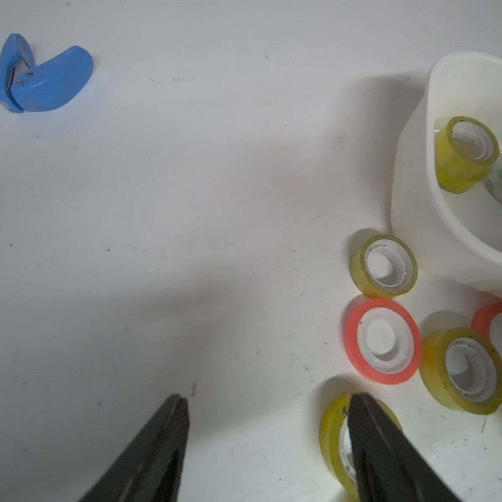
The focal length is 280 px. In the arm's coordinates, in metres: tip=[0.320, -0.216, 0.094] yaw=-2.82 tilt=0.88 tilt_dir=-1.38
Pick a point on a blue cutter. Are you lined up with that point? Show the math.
Blue cutter: at (34, 88)
Going straight down, the gripper lands at: (249, 390)
Error right in the picture ≈ -0.162 m
Error up in the picture ≈ 0.186 m
Picture right, in the arm's axes = (cos(yaw), sin(yaw)) = (cos(-2.82), sin(-2.82)) = (-0.949, -0.316)
Picture up, in the arm's axes = (-sin(yaw), cos(yaw)) = (0.316, -0.949)
Move = error right × picture right + error up × picture up = -0.162 × (-0.949, -0.316) + 0.186 × (0.316, -0.949) = (0.213, -0.125) m
New position = tip + move = (0.320, -0.216) + (0.213, -0.125) = (0.533, -0.341) m
Distance to move = √(0.213² + (-0.125)²) = 0.247 m
Lined up (within 0.02 m)? 0.247 ≥ 0.02, so no
